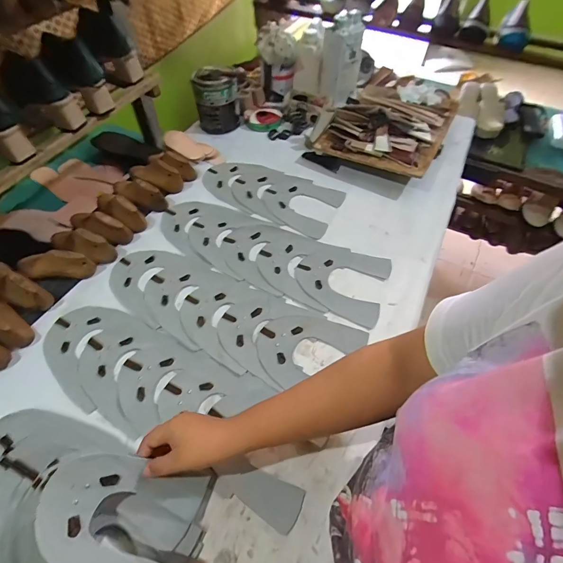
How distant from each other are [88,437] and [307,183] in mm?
634

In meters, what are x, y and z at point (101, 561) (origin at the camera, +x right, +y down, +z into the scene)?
(-0.180, 0.281, 0.343)

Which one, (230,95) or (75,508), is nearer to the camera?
(75,508)

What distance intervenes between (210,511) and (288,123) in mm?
851

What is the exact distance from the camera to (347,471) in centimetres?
44.9

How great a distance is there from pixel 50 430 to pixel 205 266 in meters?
0.340

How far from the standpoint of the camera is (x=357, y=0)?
3.391ft

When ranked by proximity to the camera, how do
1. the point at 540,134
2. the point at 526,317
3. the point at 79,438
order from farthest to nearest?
1. the point at 540,134
2. the point at 79,438
3. the point at 526,317

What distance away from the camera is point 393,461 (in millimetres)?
231

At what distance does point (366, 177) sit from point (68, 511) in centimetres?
77.8

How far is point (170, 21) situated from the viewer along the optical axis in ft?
4.086

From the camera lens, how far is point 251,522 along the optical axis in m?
0.423

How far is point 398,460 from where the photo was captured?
0.740 feet

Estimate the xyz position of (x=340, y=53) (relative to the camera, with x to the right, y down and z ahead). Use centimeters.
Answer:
(15.3, -59.2, 88.7)

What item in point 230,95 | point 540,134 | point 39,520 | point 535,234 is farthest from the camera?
point 535,234

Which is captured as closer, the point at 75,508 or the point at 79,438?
the point at 75,508

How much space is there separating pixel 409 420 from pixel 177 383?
383 millimetres

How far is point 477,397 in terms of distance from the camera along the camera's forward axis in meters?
0.195

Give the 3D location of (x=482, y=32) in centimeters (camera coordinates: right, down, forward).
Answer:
(54.7, -67.7, 92.8)

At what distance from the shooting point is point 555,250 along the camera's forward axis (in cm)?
24.1

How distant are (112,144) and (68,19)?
437 millimetres

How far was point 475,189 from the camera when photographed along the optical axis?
1.221 m
